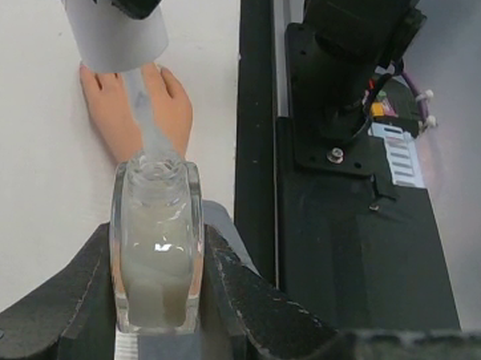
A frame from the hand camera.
A gripper closing on the small bottle at (157, 214) needs an opening of about 2.1 centimeters.
From where the picture was taken, the small bottle at (157, 214) is about 11.7 centimeters away.
